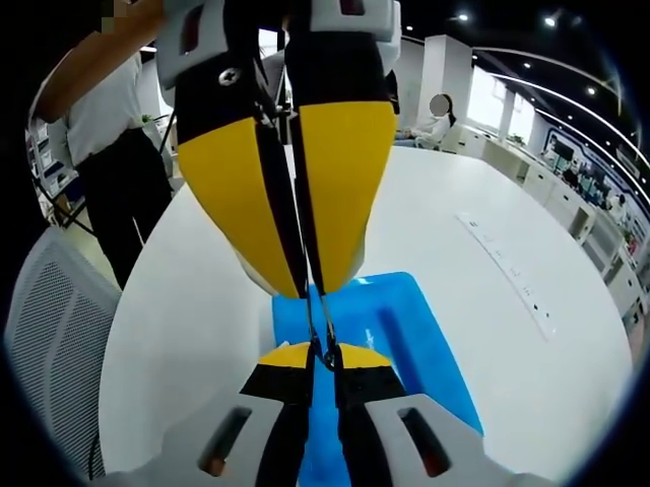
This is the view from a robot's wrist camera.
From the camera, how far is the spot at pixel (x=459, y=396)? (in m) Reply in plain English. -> The spot at pixel (x=459, y=396) lies at roughly 0.101 m from the camera.
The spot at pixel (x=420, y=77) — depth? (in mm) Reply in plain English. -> The distance from the camera to the spot at pixel (x=420, y=77) is 2998 mm.
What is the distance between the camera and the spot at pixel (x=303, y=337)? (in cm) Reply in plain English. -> The depth of the spot at pixel (x=303, y=337) is 18.5 cm.
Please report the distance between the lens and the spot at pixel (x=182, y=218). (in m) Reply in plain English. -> The estimated depth of the spot at pixel (x=182, y=218) from the camera is 0.326 m.
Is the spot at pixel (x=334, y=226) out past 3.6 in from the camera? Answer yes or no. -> no
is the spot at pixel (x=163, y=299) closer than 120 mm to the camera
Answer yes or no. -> no
